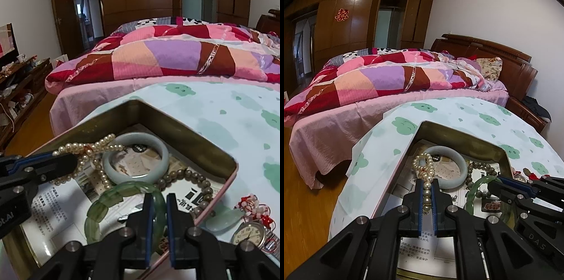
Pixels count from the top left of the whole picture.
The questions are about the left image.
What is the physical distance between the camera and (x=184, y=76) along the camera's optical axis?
0.695m

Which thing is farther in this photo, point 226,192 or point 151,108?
point 151,108

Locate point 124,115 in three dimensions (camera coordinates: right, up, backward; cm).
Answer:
(-2.0, 3.1, -21.8)

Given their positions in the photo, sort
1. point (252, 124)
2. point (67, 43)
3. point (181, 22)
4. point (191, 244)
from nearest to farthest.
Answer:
point (191, 244)
point (252, 124)
point (181, 22)
point (67, 43)

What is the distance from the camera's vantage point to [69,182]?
6.92 inches

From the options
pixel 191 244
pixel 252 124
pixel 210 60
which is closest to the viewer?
pixel 191 244

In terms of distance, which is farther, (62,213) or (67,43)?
(67,43)

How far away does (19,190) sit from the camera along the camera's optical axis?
0.075 metres

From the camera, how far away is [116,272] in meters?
0.049

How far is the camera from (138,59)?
2.270ft

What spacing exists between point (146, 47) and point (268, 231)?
791 millimetres

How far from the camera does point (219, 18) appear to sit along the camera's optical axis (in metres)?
2.201

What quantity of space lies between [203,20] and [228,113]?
380.4 cm

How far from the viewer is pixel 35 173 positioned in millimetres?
104

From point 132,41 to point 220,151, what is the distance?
0.909m

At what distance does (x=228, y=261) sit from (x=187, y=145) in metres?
0.134

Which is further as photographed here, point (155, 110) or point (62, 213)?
point (155, 110)

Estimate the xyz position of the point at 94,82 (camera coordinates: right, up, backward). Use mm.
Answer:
(-209, 263, -729)

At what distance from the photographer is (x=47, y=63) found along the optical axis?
186.0 cm

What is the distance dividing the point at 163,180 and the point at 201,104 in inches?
6.46

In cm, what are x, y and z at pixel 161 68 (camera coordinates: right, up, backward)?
(8.6, 31.0, -69.1)

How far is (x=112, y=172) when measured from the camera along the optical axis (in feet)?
0.556

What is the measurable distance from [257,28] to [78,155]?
2887mm
